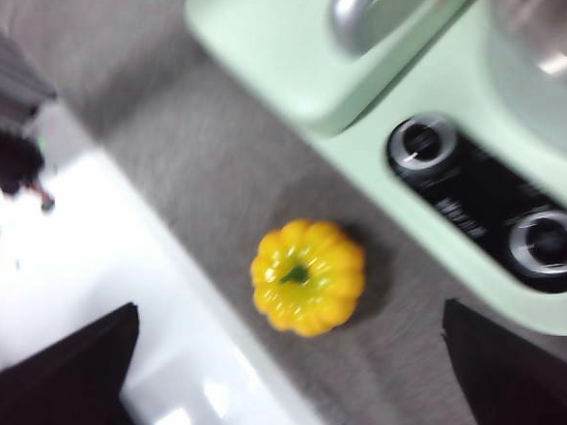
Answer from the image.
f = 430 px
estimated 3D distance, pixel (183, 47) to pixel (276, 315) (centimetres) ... 28.9
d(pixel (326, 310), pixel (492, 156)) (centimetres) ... 13.8
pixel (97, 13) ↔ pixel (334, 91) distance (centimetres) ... 35.7
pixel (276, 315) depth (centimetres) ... 29.3
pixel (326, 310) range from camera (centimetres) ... 28.1
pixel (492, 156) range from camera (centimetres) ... 25.6
